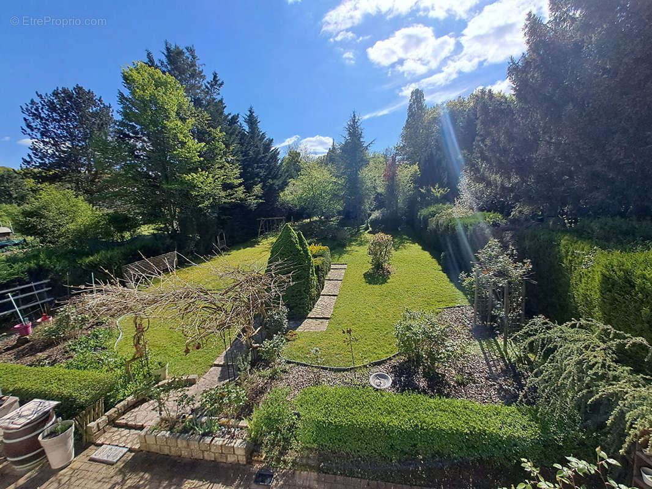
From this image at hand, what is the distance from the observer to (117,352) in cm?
646

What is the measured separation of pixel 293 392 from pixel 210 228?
16911mm

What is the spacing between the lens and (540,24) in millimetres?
7578

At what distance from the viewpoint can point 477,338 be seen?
6.04 meters

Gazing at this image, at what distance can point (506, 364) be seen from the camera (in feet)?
16.4

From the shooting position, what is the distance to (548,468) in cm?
307

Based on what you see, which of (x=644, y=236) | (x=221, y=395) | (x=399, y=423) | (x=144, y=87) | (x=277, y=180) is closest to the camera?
(x=399, y=423)

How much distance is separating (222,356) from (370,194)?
18.4 meters

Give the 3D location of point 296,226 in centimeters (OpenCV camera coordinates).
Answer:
(-242, -150, 2053)

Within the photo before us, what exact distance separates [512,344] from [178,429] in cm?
658

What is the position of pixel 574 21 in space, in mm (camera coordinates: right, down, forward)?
(7160, -6420, 7102)

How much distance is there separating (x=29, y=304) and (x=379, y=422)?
12.4 meters

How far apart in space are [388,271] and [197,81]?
22.8 meters

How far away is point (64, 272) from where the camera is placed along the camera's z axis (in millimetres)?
9477

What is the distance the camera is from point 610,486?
9.48 ft

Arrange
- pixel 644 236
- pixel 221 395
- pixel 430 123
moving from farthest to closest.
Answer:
pixel 430 123 > pixel 644 236 > pixel 221 395

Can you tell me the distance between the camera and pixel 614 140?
601cm

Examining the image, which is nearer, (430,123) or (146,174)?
(146,174)

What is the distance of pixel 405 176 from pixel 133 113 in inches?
760

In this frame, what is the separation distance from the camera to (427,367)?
4.82 meters

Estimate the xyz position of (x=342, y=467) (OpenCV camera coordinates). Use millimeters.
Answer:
(229, 3049, 3363)

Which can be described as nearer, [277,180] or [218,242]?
[218,242]

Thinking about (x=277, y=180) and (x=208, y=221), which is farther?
(x=277, y=180)
